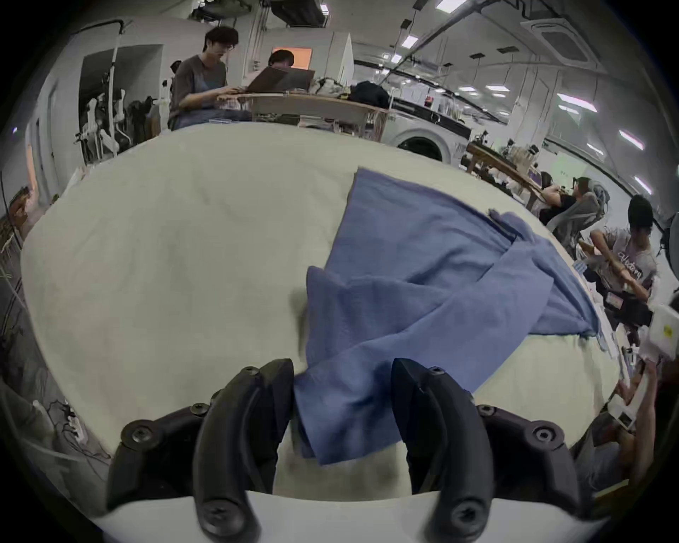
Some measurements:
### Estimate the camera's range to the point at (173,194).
0.194 m

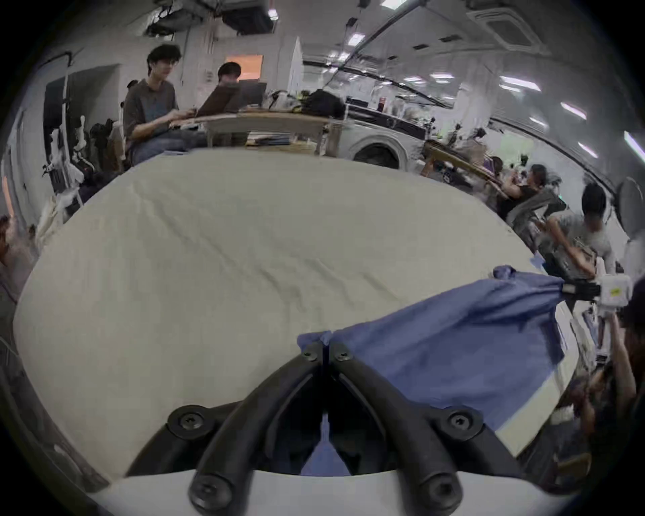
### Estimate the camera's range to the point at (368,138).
1.047 m

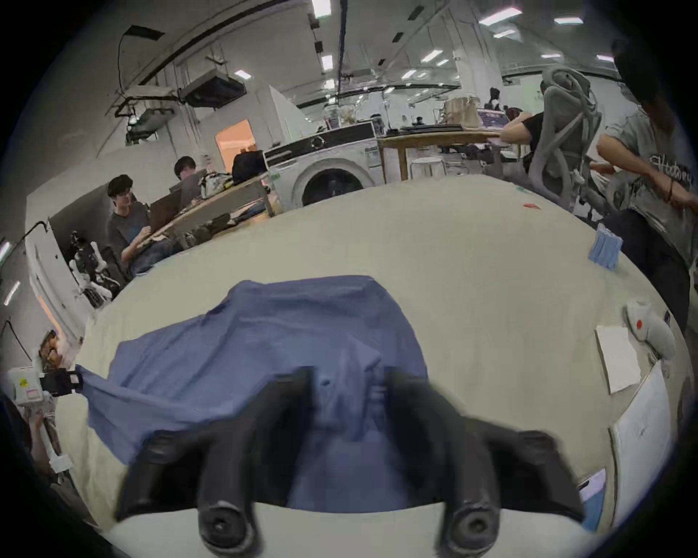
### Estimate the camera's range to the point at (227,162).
4.627 m

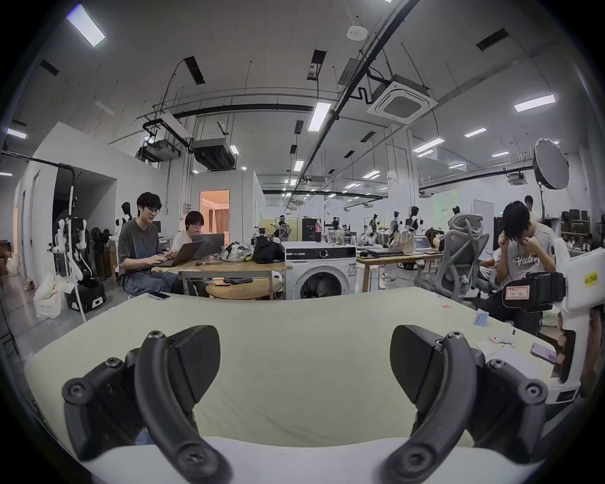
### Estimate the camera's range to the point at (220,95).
3.028 m

